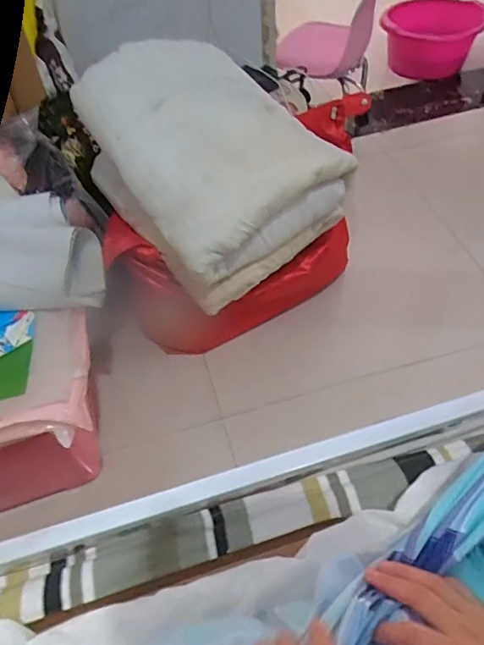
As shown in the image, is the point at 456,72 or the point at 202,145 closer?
the point at 202,145

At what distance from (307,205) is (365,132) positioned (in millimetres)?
1331

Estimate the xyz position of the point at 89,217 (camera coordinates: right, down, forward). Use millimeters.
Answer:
(-343, -237, 1085)

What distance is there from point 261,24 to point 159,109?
0.770m

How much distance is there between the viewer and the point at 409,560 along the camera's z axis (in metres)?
0.449

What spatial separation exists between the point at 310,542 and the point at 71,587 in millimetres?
272

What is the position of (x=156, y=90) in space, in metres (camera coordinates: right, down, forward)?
(-0.149, -0.403, 0.837)

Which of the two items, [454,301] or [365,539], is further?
[454,301]

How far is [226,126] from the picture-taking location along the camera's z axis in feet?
2.853

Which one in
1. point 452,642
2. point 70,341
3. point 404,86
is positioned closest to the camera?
point 452,642

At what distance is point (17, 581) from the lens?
556mm

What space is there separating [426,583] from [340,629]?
88 mm

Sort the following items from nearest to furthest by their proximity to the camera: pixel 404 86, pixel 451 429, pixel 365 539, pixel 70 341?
pixel 365 539 < pixel 451 429 < pixel 70 341 < pixel 404 86

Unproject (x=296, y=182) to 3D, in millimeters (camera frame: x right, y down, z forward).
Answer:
(99, -254, 873)

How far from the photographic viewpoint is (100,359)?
1.256 meters

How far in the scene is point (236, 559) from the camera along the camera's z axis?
0.539 m

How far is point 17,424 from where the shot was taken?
2.280ft

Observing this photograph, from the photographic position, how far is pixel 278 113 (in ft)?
3.343

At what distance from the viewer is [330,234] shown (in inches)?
46.64

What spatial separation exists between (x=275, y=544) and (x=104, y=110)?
78.5cm

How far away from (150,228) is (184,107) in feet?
0.800

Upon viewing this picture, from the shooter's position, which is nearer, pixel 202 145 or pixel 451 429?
pixel 451 429

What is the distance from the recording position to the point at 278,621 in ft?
1.474
